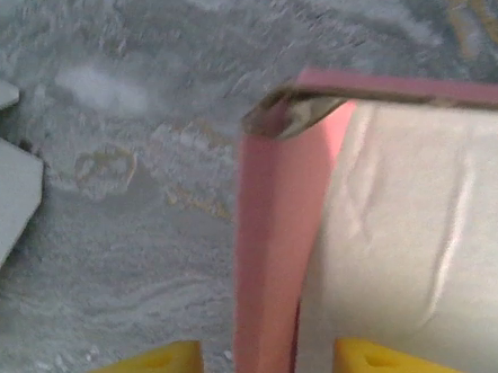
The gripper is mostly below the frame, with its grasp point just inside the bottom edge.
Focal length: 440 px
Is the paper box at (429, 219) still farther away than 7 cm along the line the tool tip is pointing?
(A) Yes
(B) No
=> B
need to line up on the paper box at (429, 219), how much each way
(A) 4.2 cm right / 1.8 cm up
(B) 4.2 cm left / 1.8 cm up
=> A
